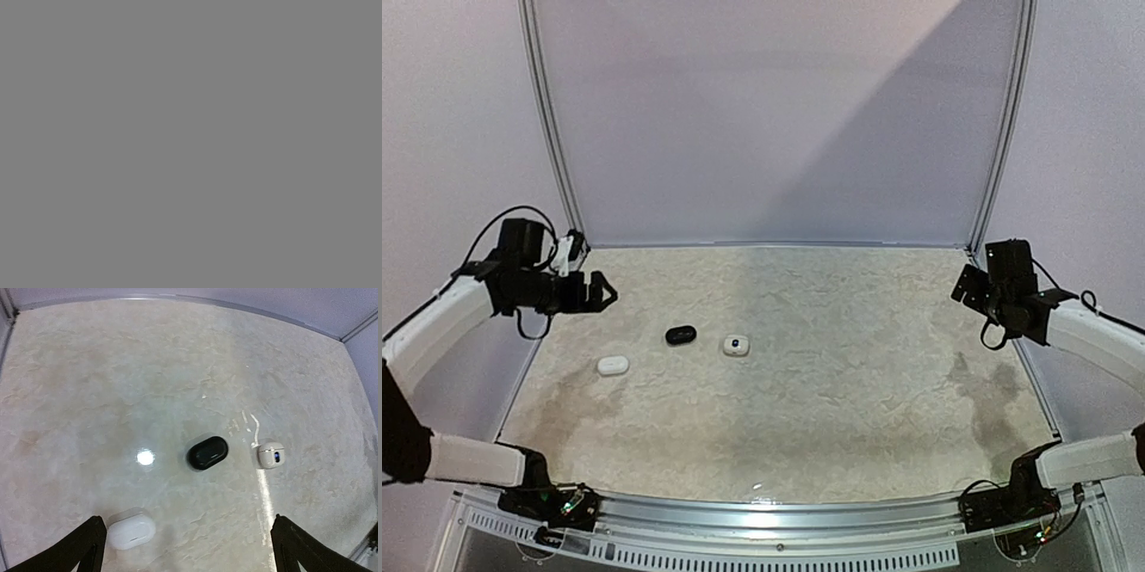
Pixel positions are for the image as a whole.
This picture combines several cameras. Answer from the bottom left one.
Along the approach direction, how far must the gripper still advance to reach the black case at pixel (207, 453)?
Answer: Roughly 18.5 centimeters ahead of the tips.
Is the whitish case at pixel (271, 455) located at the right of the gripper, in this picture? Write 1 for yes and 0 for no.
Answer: 1
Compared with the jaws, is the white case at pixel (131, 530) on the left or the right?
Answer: That's left.
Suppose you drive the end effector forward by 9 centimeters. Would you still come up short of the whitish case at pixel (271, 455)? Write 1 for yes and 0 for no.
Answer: 1
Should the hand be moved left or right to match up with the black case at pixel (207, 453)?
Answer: From what I can see, right.
